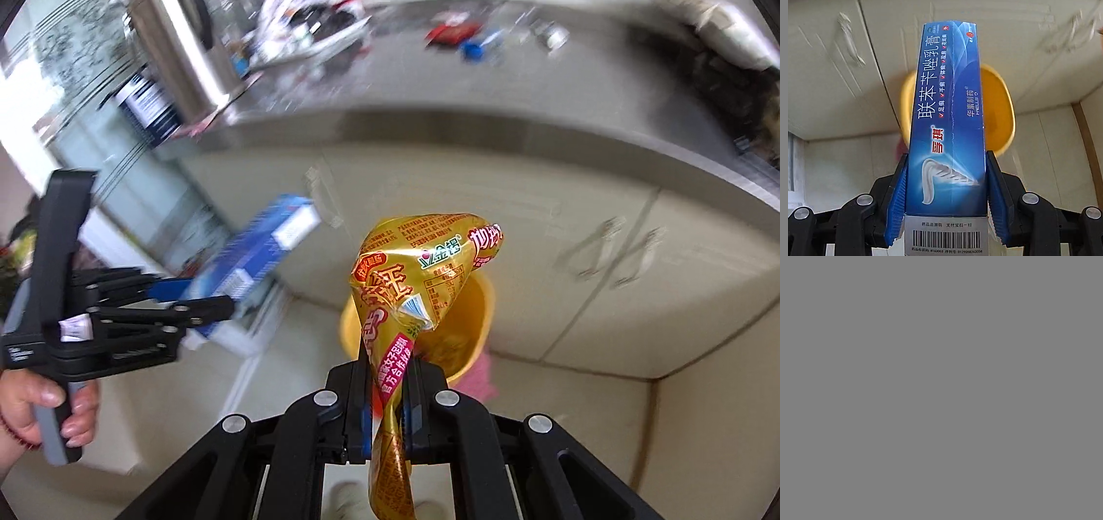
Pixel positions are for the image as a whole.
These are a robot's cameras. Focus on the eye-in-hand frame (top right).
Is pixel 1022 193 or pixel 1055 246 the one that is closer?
pixel 1055 246

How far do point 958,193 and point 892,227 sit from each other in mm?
33

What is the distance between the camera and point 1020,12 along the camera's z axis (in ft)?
1.004

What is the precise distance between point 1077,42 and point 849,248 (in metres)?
0.545

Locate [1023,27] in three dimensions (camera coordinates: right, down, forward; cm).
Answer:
(14.5, -18.0, 34.9)

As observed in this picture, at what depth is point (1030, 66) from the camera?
0.494 metres

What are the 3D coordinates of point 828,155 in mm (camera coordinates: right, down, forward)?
(-493, 129, 817)

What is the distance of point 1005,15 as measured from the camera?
312 mm

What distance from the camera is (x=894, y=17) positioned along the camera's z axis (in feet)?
0.938

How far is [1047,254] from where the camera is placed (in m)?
0.052

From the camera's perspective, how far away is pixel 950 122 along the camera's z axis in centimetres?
11.0

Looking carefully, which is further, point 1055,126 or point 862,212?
point 1055,126

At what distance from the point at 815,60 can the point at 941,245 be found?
0.384 meters

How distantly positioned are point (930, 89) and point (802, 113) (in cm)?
57.6

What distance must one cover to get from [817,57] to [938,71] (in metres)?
0.323

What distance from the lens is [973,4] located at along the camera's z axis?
0.282 m

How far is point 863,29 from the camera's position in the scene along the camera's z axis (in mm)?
295

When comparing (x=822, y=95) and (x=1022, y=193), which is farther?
(x=822, y=95)

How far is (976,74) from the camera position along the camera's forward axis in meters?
0.122

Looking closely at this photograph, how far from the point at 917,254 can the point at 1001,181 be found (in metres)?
0.051

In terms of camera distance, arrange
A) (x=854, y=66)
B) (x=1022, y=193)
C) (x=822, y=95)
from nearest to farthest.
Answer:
(x=1022, y=193), (x=854, y=66), (x=822, y=95)

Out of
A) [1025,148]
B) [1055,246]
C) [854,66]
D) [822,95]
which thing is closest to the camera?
[1055,246]

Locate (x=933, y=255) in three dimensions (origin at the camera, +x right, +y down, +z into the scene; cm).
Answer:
(-0.5, 5.8, 8.6)
